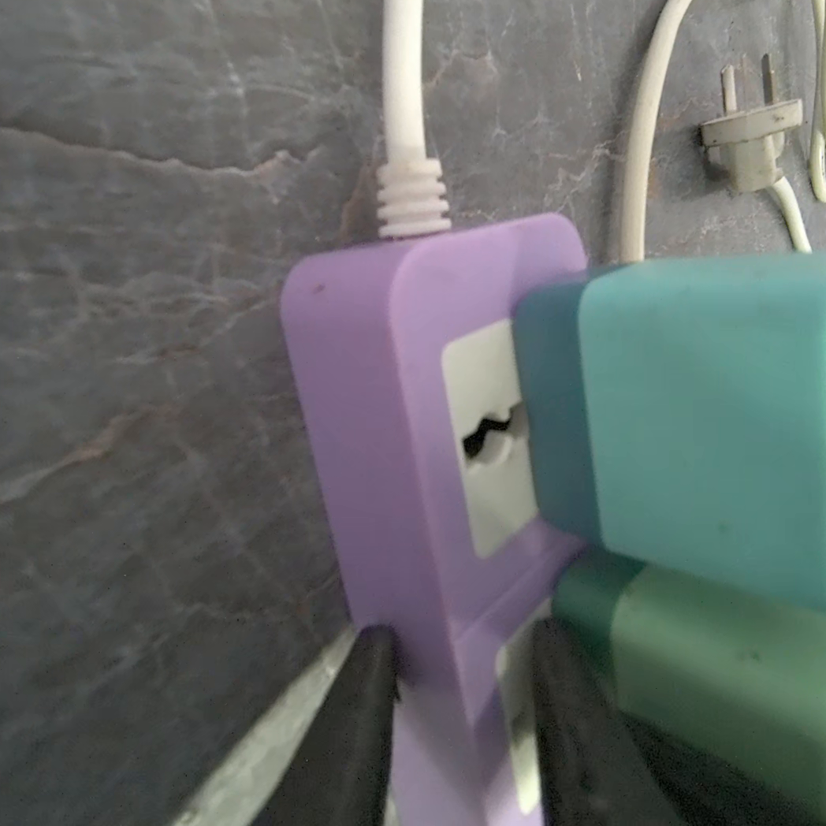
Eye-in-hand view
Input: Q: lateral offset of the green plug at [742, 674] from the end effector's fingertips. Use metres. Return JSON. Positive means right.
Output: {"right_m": 0.04}
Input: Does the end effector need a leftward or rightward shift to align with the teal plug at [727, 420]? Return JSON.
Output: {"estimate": "right"}
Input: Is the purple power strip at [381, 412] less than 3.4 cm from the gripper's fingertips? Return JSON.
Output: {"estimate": false}
